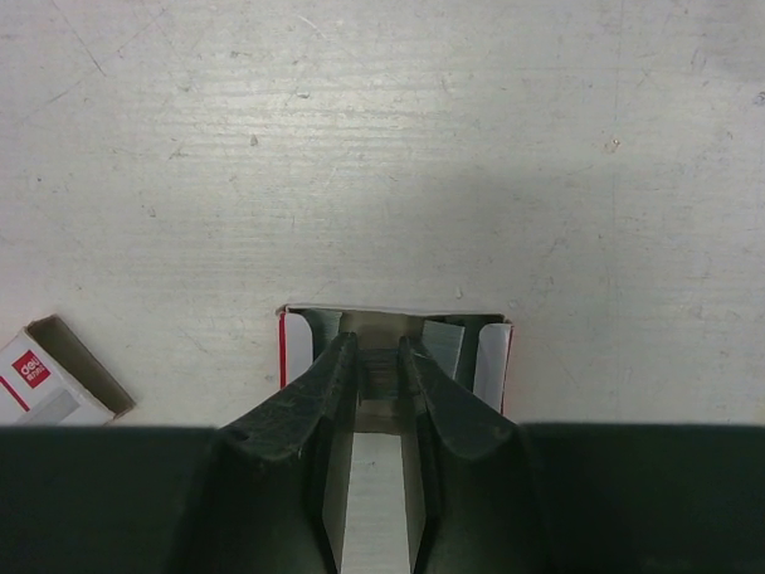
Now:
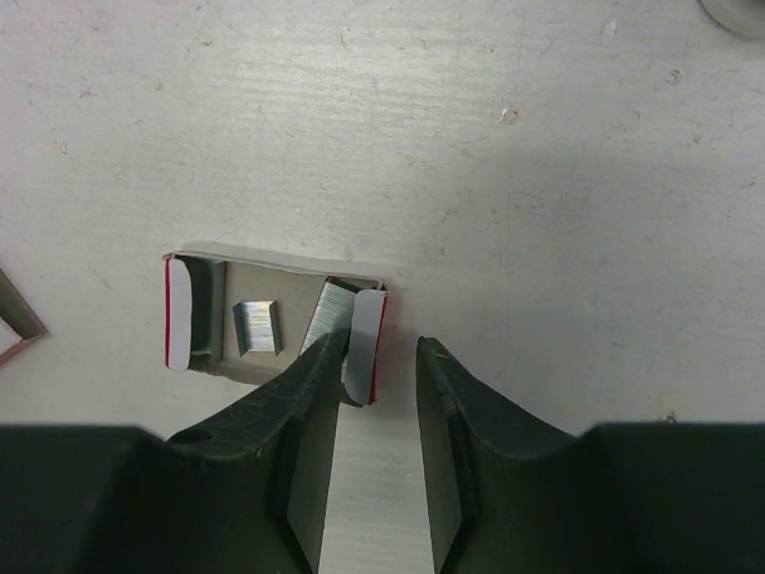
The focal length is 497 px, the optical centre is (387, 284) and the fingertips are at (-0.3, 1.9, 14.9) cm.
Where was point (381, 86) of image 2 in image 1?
[484, 126]
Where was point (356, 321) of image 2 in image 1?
[481, 357]
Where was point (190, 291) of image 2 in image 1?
[311, 344]
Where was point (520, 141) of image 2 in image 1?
[621, 169]
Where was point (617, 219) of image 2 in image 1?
[716, 234]
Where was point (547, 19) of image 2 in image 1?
[641, 53]
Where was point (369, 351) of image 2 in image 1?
[497, 386]
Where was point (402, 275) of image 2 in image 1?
[512, 307]
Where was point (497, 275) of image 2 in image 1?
[606, 297]
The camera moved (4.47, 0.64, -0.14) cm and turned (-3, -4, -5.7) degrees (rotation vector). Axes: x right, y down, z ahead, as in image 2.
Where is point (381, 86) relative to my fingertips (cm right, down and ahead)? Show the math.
Match in image 1: (484, 126)
Lens distortion: small
With the camera's turn undone = (484, 126) rotated by (3, 4, 5.7) degrees = (540, 106)
Disparity in x = 540 - 381 = 159 px
Pixels from centre = 540 - 387 = 153 px
Depth = (focal length * move right - pixels from centre * move ahead) / disparity = (497 * 4.47 - 153 * (-0.14)) / 159 = (2221.59 - (-21.42)) / 159 = 2243.01 / 159 = 14.1 cm
Right of the camera = (x - centre x) * depth / focal length = (381 - 387) * 14.1 / 497 = -0.2 cm
Down from the camera = (y - centre y) * depth / focal length = (86 - 284) * 14.1 / 497 = -5.6 cm
From the fingertips = (right, down, depth) - fingertips = (-0.2, -5.6, 14.1) - (-0.3, 1.9, 14.9) = (0.1, -7.5, -0.8) cm
Is that point where the fingertips would close? no
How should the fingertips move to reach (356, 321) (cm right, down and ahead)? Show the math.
Match in image 1: (481, 357)
Lens distortion: small
With the camera's turn undone = (481, 357) rotated by (3, 4, 5.7) degrees = (510, 342)
Disparity in x = 510 - 356 = 154 px
Pixels from centre = 510 - 387 = 123 px
Depth = (focal length * move right - pixels from centre * move ahead) / disparity = (497 * 4.47 - 123 * (-0.14)) / 154 = (2221.59 - (-17.22)) / 154 = 2238.81 / 154 = 14.5 cm
Right of the camera = (x - centre x) * depth / focal length = (356 - 387) * 14.5 / 497 = -0.9 cm
Down from the camera = (y - centre y) * depth / focal length = (321 - 284) * 14.5 / 497 = 1.1 cm
From the fingertips = (right, down, depth) - fingertips = (-0.9, 1.1, 14.5) - (-0.3, 1.9, 14.9) = (-0.6, -0.8, -0.4) cm
Is that point where the fingertips would close? yes
